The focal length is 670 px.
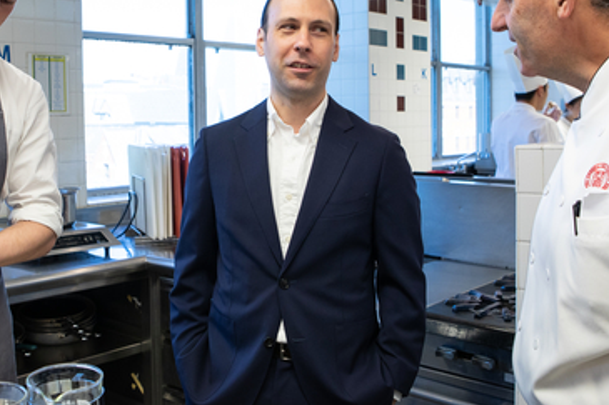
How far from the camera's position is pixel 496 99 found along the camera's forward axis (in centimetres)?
817

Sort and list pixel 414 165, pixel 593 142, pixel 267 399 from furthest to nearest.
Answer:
pixel 414 165 → pixel 267 399 → pixel 593 142

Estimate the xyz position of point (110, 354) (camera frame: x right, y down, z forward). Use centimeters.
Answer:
(-83, 65, 285)

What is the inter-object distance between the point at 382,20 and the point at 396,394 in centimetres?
422

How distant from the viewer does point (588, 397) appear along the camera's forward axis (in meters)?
1.14

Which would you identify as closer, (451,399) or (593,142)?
(593,142)

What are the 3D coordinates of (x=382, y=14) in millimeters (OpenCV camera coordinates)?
(624, -1513, 5393)

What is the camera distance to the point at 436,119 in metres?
7.20

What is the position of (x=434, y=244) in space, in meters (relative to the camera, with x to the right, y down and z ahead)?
(0.56, 0.18, 3.04)

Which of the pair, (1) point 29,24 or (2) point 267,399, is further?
(1) point 29,24

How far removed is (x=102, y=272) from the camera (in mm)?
2761

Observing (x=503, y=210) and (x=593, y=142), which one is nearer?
(x=593, y=142)

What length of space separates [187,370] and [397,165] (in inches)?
28.0

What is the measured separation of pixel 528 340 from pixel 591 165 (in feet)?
1.12

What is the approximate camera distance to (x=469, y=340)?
2163mm

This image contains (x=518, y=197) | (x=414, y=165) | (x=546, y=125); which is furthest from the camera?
(x=414, y=165)

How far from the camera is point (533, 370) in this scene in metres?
1.21

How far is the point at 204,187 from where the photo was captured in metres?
1.70

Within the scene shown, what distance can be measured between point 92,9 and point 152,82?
25.1 inches

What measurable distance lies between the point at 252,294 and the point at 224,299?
0.09m

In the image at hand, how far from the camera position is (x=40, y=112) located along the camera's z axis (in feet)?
5.38

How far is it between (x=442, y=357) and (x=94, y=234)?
1564mm

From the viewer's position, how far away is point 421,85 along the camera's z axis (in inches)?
233
